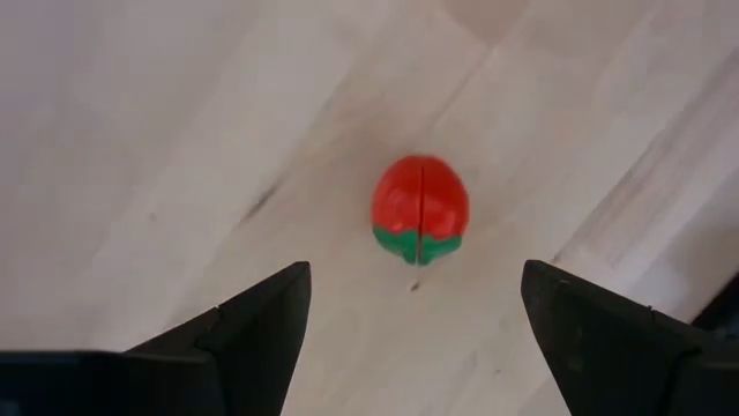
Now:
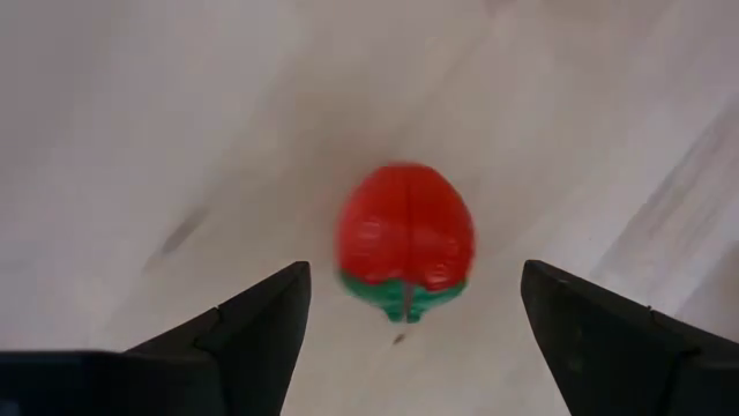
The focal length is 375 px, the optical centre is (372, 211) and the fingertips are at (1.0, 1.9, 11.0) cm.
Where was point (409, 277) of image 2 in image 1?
[420, 232]
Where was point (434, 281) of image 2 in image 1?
[439, 234]
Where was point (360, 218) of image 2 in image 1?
[389, 191]
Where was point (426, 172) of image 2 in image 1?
[436, 162]
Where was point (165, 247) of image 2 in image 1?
[255, 207]
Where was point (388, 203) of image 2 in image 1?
[407, 182]
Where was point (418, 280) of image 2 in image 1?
[427, 232]
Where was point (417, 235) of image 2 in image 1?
[427, 204]
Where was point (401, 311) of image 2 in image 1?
[414, 257]
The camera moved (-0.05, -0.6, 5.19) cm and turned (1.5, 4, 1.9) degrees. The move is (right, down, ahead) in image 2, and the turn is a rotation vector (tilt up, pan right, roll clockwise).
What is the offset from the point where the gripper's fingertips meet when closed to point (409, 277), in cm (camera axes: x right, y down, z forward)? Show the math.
Same point in image 1: (420, 232)
Lens distortion: small
Without the rotation = (420, 232) rotated by (-1.5, -4, -1.9) degrees = (394, 241)
Shift in y = 241 − 277 = -36 px
Pixels from centre = 241 − 211 = 30 px
Depth = (focal length × move down − pixels from centre × move ahead) / shift = (375 × (-0.6) − 30 × 5.19) / (-36) = (-225 − 155.7) / (-36) = -380.7 / (-36) = 10.6 cm
Right of the camera = (x − centre x) × depth / focal length = (409 − 372) × 10.6 / 375 = 1.0 cm
Down from the camera = (y − centre y) × depth / focal length = (277 − 211) × 10.6 / 375 = 1.9 cm
From the fingertips = (right, down, depth) − fingertips = (1.0, 1.9, 10.6) − (1.0, 1.9, 11.0) = (0.0, 0.0, -0.4) cm
Is that point where the fingertips would close? yes
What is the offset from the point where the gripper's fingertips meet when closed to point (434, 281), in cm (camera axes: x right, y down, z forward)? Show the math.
Same point in image 1: (439, 234)
Lens distortion: small
Without the rotation = (439, 234) rotated by (-1.5, -4, -1.9) degrees = (413, 242)
Shift in y = 242 − 281 = -39 px
Pixels from centre = 242 − 211 = 31 px
Depth = (focal length × move down − pixels from centre × move ahead) / shift = (375 × (-0.6) − 31 × 5.19) / (-39) = (-225 − 160.89) / (-39) = -385.89 / (-39) = 9.9 cm
Right of the camera = (x − centre x) × depth / focal length = (434 − 372) × 9.9 / 375 = 1.6 cm
Down from the camera = (y − centre y) × depth / focal length = (281 − 211) × 9.9 / 375 = 1.8 cm
From the fingertips = (right, down, depth) − fingertips = (1.6, 1.8, 9.9) − (1.0, 1.9, 11.0) = (0.6, -0.1, -1.1) cm
Is that point where the fingertips would close? yes
